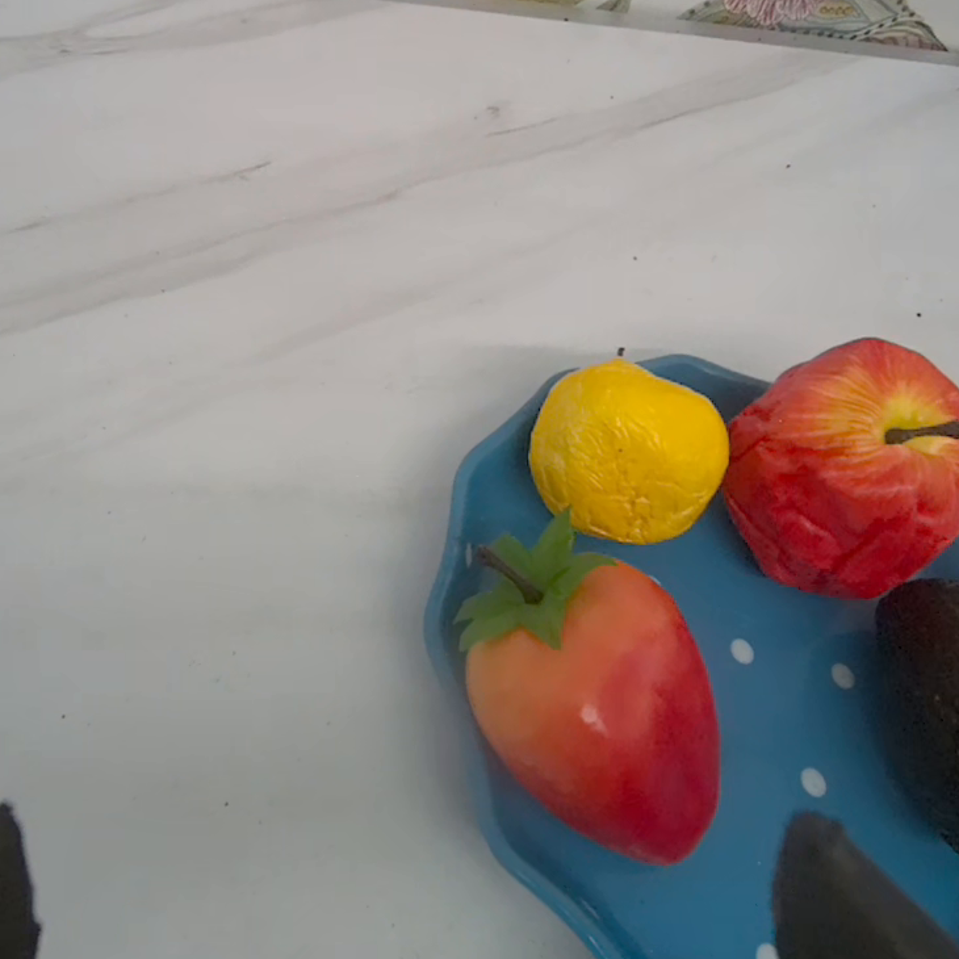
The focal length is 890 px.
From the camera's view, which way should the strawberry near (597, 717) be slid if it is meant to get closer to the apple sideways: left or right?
right

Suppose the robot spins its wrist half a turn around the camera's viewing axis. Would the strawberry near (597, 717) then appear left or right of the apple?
right

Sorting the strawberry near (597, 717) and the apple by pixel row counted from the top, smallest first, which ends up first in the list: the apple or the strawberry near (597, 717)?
the apple

